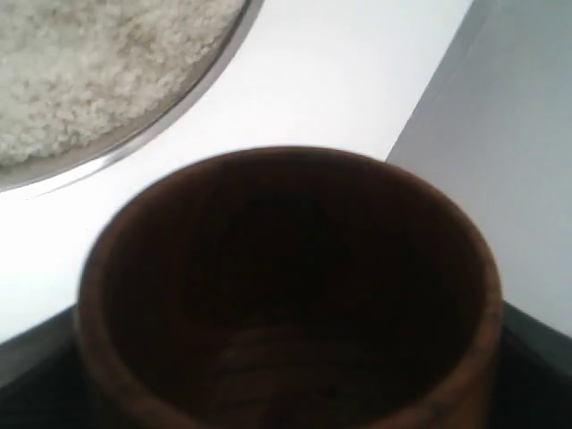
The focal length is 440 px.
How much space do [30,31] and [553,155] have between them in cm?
48.4

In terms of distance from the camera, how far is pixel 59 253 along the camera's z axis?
243 millimetres

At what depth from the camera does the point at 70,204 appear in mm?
227

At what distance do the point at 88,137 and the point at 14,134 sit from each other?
0.98 inches

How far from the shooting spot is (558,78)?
45.4 cm

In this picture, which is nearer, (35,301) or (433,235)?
(433,235)

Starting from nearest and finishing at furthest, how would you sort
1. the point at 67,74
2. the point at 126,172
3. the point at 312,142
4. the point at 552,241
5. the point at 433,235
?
1. the point at 433,235
2. the point at 67,74
3. the point at 126,172
4. the point at 312,142
5. the point at 552,241

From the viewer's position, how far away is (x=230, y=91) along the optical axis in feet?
0.827

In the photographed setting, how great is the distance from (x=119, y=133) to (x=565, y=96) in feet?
1.482

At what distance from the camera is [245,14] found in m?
0.179

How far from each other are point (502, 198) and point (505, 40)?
17.4 centimetres

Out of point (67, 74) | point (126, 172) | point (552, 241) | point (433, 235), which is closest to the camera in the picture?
point (433, 235)

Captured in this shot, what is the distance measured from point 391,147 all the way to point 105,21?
1.125 ft

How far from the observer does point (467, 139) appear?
0.523 meters

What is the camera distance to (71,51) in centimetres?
15.2

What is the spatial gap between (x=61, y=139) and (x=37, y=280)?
116 millimetres

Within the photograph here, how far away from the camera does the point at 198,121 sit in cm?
25.0

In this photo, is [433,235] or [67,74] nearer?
[433,235]

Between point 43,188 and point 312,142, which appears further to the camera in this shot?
point 312,142

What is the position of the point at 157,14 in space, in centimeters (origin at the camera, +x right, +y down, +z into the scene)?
(-4.7, -6.7, 16.2)

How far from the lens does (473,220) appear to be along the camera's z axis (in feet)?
1.735

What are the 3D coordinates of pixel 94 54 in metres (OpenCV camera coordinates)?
(-0.067, -0.051, 0.157)

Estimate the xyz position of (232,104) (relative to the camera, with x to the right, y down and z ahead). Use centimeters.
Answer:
(-3.1, -5.5, 26.0)
